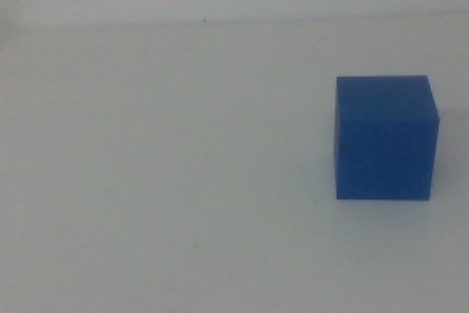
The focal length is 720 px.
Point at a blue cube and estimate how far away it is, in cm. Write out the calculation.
Pixel: (386, 112)
Endpoints: (386, 77), (386, 198)
Apparent size = 198 - 77 = 121 px
Physical size ~ 6.4 cm
Distance from the camera = focal length * physical size / apparent size = 720 * 6.4 / 121 = 38.1 cm
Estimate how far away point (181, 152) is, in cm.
43.0
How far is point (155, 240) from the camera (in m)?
0.360
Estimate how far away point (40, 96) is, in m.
0.503
